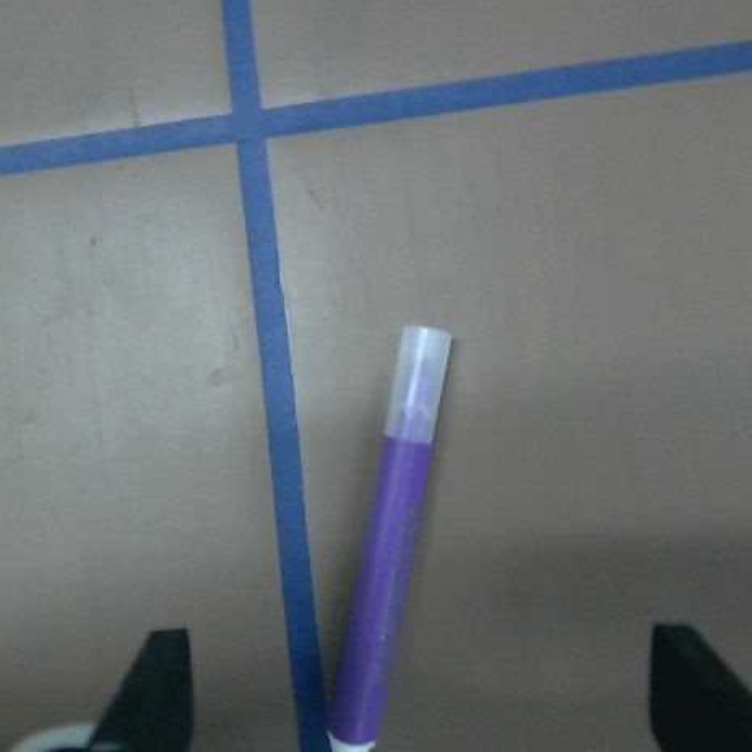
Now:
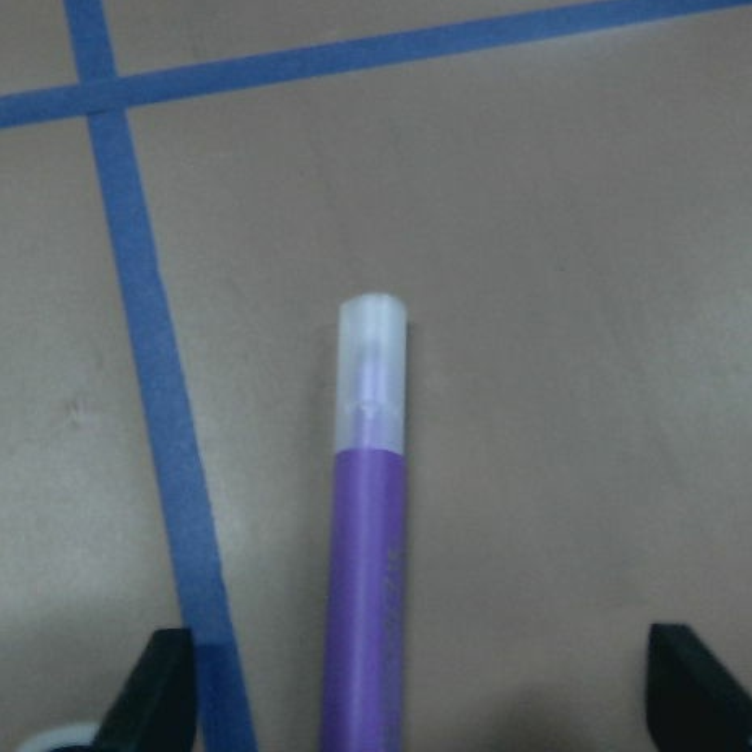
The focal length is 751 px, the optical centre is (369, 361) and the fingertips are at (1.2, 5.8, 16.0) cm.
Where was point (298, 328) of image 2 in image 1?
[374, 333]
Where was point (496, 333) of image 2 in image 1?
[519, 356]
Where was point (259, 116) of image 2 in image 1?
[365, 151]
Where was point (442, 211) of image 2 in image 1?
[497, 248]
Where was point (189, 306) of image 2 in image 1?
[299, 307]
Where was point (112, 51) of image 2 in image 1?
[259, 86]
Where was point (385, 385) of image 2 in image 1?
[425, 394]
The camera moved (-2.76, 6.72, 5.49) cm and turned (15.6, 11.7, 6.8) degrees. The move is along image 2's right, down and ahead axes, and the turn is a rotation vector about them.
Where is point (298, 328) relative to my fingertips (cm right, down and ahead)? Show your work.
In image 1: (374, 333)
Lens distortion: small
With the camera's turn undone = (374, 333) rotated by (-15.6, -11.7, -6.8) degrees = (225, 552)
Parallax in y = 552 − 328 = 224 px
Pixels from centre = 552 − 361 = 191 px
Depth = (focal length × move down − pixels from centre × move ahead) / parallax = (751 × 6.72 − 191 × 5.49) / 224 = (5046.72 − 1048.59) / 224 = 3998.13 / 224 = 17.8 cm
Right of the camera = (x − centre x) × depth / focal length = (298 − 369) × 17.8 / 751 = -1.7 cm
Down from the camera = (y − centre y) × depth / focal length = (328 − 361) × 17.8 / 751 = -0.8 cm
Offset = (right, down, depth) − fingertips = (-1.7, -0.8, 17.8) − (1.2, 5.8, 16.0) = (-2.9, -6.6, 1.8) cm
Would the fingertips close on that exact spot? no
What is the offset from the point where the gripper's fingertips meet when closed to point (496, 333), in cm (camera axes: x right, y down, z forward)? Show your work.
In image 1: (519, 356)
Lens distortion: small
With the camera's turn undone = (519, 356) rotated by (-15.6, -11.7, -6.8) degrees = (376, 554)
Parallax in y = 554 − 333 = 221 px
Pixels from centre = 554 − 361 = 193 px
Depth = (focal length × move down − pixels from centre × move ahead) / parallax = (751 × 6.72 − 193 × 5.49) / 221 = (5046.72 − 1059.57) / 221 = 3987.15 / 221 = 18.0 cm
Right of the camera = (x − centre x) × depth / focal length = (496 − 369) × 18.0 / 751 = 3.0 cm
Down from the camera = (y − centre y) × depth / focal length = (333 − 361) × 18.0 / 751 = -0.7 cm
Offset = (right, down, depth) − fingertips = (3.0, -0.7, 18.0) − (1.2, 5.8, 16.0) = (1.8, -6.5, 2.0) cm
Would the fingertips close on that exact spot? no
